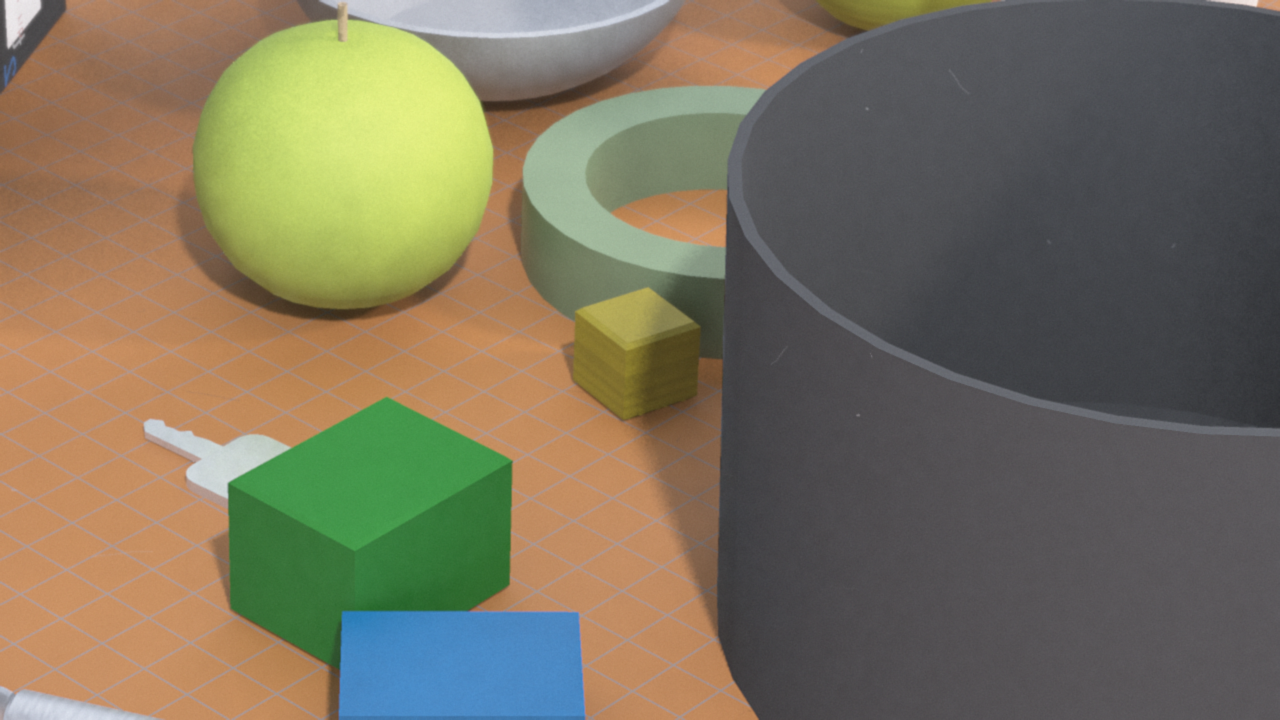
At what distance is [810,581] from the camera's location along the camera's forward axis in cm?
81.5

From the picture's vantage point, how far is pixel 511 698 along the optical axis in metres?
0.822

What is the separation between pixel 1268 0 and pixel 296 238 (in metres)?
0.368

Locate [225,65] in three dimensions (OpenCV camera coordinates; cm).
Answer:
(-12.2, -8.6, 112.3)

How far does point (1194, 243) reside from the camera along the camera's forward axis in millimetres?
944

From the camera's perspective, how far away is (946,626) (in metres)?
0.790

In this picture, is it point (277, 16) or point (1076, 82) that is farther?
point (277, 16)

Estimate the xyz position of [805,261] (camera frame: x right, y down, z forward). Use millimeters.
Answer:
(39, -23, 904)

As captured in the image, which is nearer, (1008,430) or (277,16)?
(1008,430)

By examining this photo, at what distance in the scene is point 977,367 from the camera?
95.8 cm

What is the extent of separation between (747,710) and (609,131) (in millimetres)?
236

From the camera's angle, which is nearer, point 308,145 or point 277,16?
point 308,145

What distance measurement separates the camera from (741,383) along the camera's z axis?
82.6cm

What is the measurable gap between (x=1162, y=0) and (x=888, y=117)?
0.072 m

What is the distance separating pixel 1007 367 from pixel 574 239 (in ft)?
0.387

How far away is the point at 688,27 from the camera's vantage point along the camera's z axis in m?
1.156

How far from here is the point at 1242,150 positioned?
36.57 inches

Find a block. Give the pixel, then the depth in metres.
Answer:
(461,666), 0.831 metres
